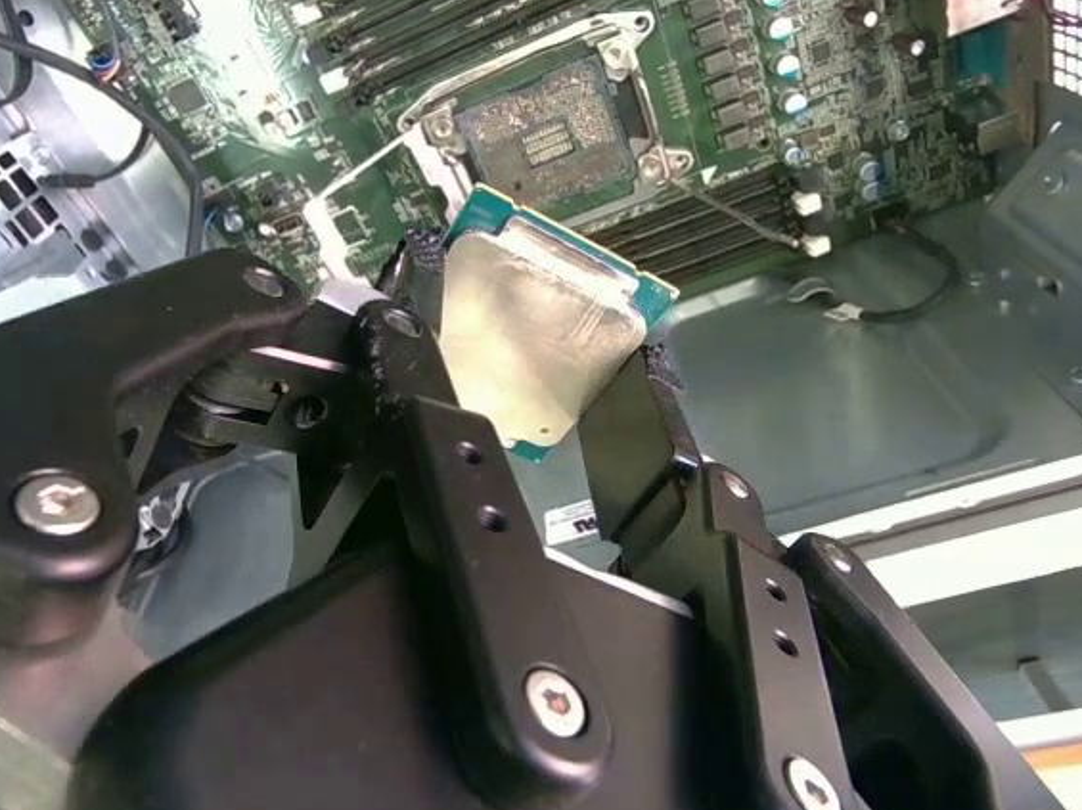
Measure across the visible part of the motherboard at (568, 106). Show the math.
True size ≈ 31.7 cm
Edges: (150, 106), (992, 106)
Apparent size = 992 - 150 = 842 px
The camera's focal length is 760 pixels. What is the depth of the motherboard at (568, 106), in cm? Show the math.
Depth = focal length · true size / apparent size = 760 · 31.7 / 842 = 28.6 cm
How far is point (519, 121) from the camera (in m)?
0.29
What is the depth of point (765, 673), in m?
0.08
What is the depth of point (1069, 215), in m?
0.23
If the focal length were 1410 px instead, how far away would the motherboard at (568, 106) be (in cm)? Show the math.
Depth = focal length · true size / apparent size = 1410 · 31.7 / 842 = 53.1 cm
